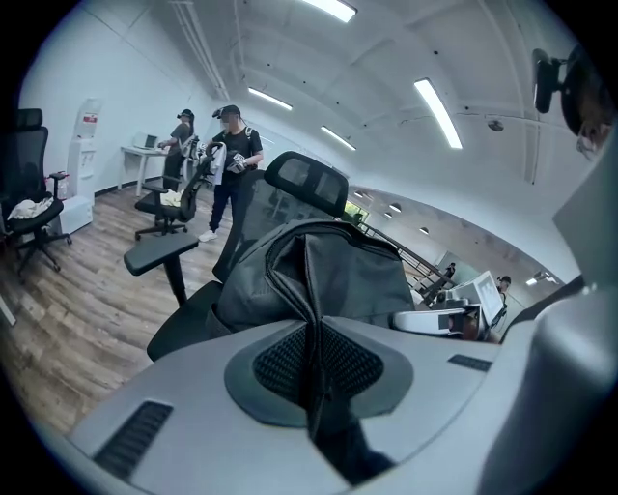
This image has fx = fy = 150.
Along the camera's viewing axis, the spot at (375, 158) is 161.3 in out.
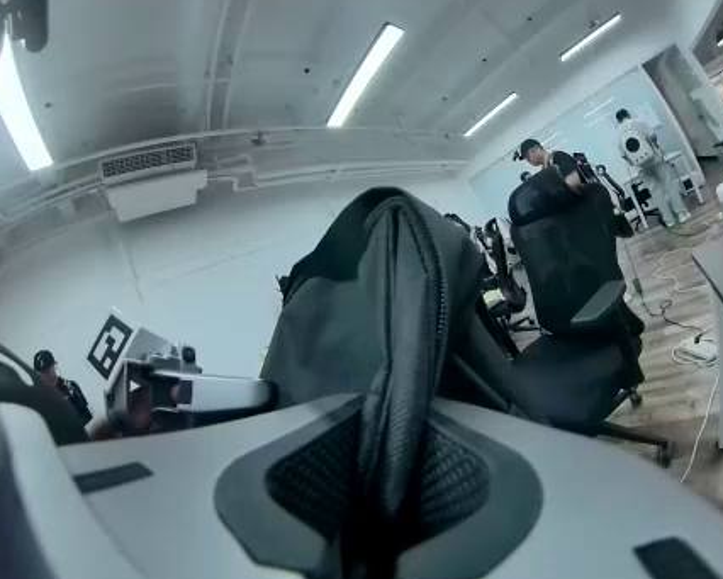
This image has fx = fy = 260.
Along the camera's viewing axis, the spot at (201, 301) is 103.9 in out.
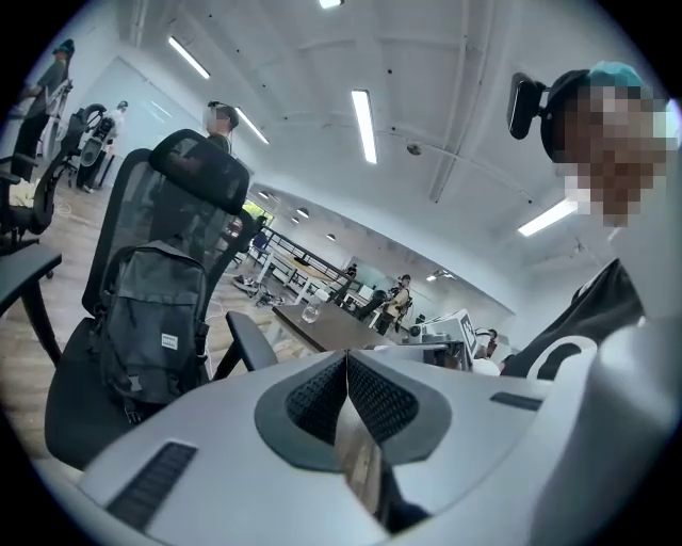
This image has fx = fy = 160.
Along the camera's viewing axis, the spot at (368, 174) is 134.7 in out.
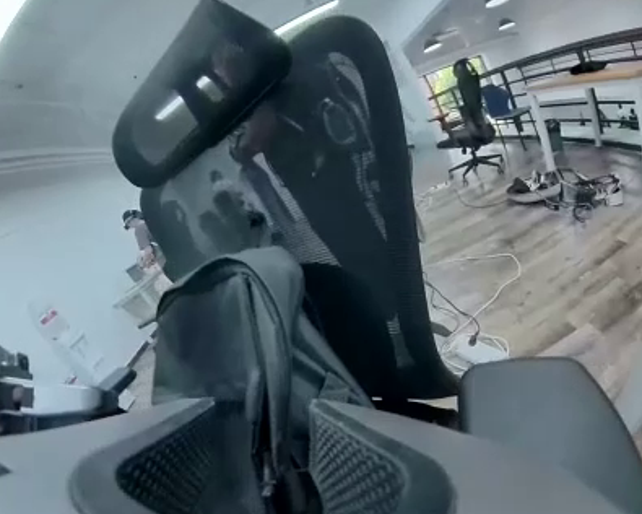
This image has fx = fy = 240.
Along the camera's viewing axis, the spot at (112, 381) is 12.0 in out.
